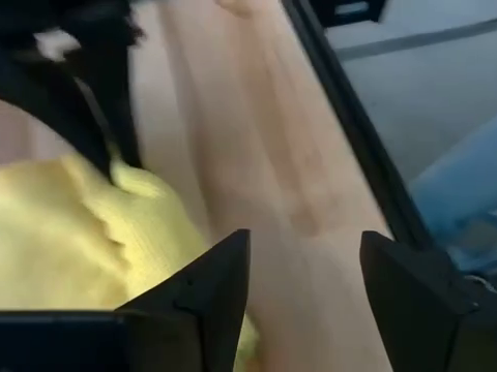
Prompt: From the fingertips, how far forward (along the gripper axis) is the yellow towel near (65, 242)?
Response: 5.7 centimetres in the pointing direction.

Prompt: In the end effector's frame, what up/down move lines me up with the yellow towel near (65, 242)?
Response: Move 3.1 centimetres down.

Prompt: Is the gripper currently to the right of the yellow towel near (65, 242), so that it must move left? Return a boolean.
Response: True

